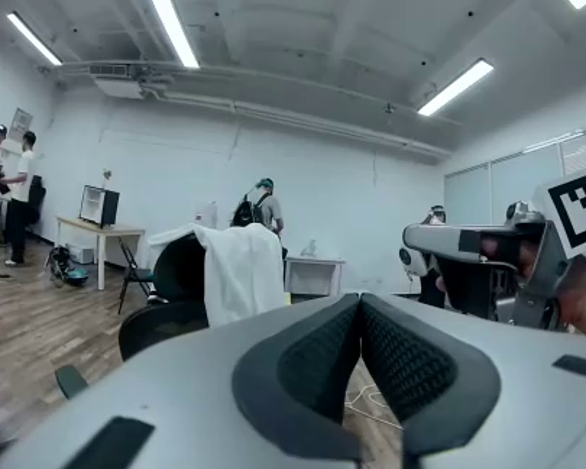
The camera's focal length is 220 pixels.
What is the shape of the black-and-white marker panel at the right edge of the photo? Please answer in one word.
Square

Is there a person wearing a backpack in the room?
Yes, a person near the back wall is wearing a backpack.

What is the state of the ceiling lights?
Switched on

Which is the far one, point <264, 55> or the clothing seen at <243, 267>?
point <264, 55>

